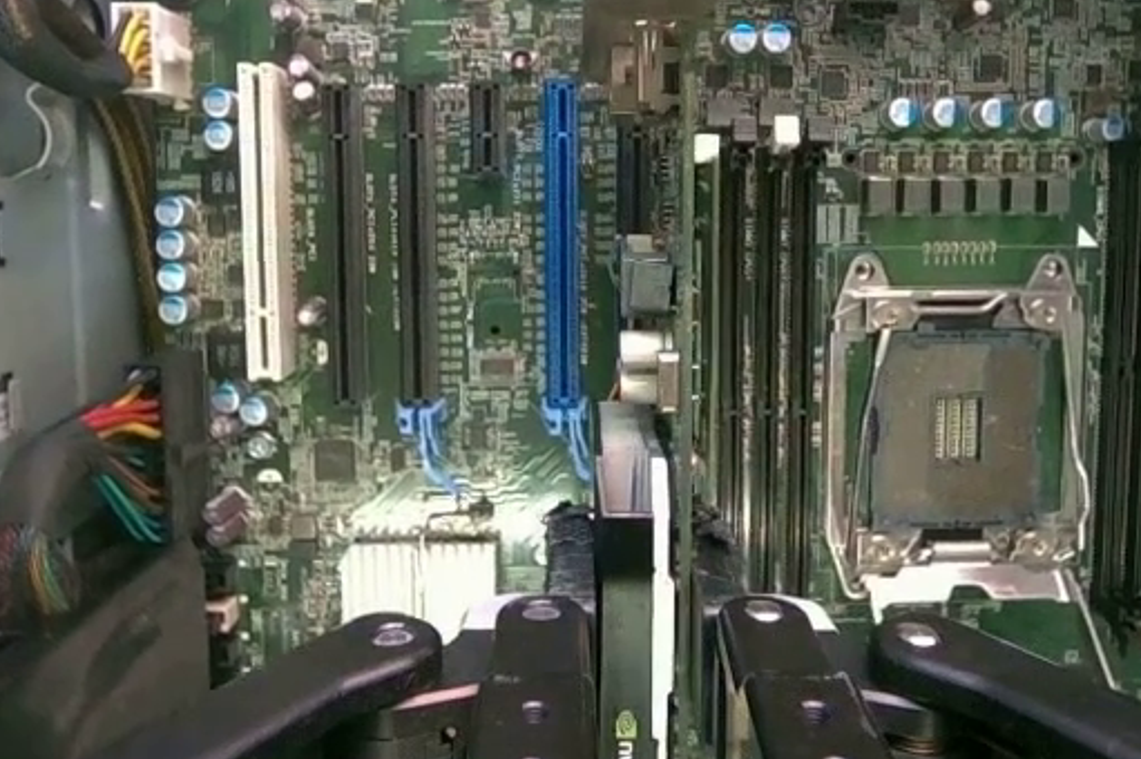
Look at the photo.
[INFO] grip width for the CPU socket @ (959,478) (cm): 7.5
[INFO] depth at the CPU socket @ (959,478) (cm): 25.9
